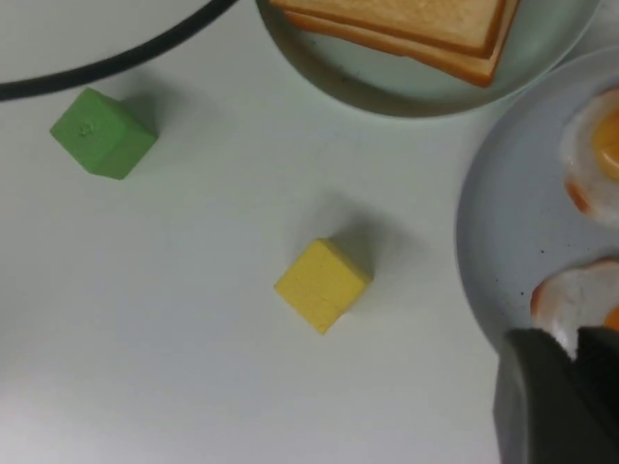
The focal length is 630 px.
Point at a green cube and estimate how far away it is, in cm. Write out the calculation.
Pixel: (98, 131)
Edges: (70, 107), (134, 165)
Apparent size = √((134 − 70)² + (165 − 107)²) = 86 px
Physical size ≈ 4.7 cm
Distance = focal length × physical size ÷ apparent size = 630 × 4.7 ÷ 86 = 34.4 cm
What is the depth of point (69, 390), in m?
0.382
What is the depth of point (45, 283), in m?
0.387
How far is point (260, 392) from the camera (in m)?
0.357
